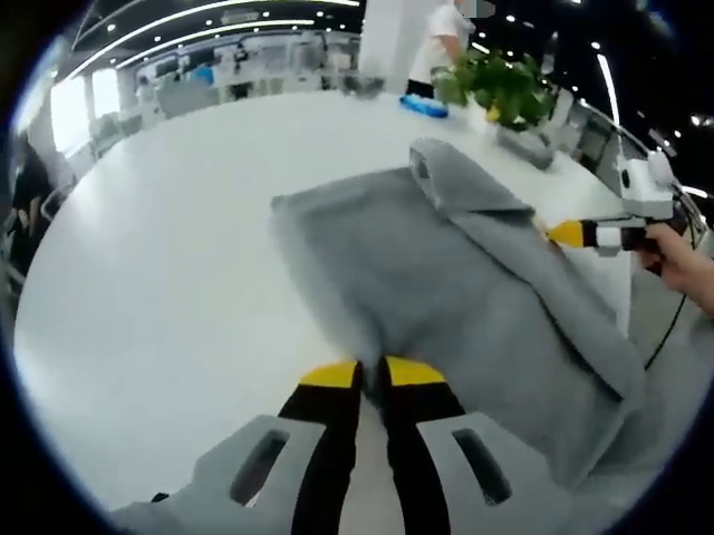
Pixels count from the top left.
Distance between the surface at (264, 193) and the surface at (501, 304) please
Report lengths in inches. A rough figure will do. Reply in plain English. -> The Euclidean distance from the surface at (264, 193) to the surface at (501, 304) measures 10 in.
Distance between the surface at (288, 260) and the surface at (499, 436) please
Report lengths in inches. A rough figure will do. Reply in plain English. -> The Euclidean distance from the surface at (288, 260) to the surface at (499, 436) measures 6 in.
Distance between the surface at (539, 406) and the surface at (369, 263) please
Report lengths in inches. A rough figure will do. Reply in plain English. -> The Euclidean distance from the surface at (539, 406) to the surface at (369, 263) measures 6 in.
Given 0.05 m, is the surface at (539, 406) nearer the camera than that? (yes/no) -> No
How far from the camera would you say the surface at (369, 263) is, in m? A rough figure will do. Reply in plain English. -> The camera is separated from the surface at (369, 263) by 0.16 m.
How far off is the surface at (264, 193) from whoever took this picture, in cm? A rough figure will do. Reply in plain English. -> The camera sees the surface at (264, 193) at a depth of 24 cm.
